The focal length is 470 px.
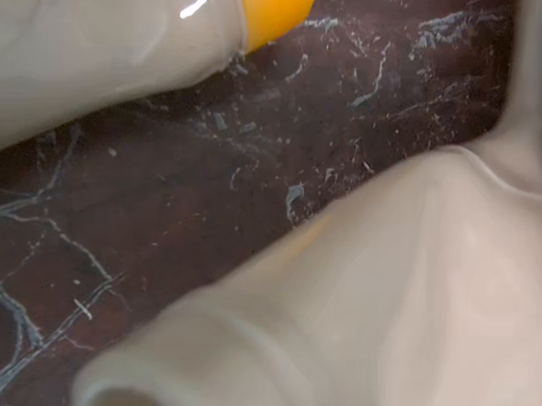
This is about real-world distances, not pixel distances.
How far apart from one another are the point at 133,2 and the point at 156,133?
0.06 m

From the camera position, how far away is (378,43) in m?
0.24

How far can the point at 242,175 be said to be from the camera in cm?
21.4

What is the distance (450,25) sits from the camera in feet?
0.81

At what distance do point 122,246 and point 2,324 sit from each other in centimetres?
4.8

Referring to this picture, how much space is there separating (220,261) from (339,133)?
0.08 metres

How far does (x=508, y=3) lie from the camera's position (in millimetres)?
256

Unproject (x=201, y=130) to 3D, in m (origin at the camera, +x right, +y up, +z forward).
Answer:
(-0.027, 0.028, 0.212)

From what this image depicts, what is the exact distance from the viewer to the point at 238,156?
8.45 inches

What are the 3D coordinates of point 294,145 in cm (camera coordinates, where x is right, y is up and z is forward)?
(1.3, 2.4, 22.1)

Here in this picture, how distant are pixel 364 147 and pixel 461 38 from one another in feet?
0.27

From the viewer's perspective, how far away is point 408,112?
0.774 ft

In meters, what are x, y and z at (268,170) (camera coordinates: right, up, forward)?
(0.001, 0.013, 0.217)

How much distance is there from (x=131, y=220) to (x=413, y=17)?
16.5cm

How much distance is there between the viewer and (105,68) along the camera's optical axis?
168 mm

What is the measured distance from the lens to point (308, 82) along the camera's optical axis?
0.739 ft

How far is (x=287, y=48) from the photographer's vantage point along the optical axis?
22.4cm
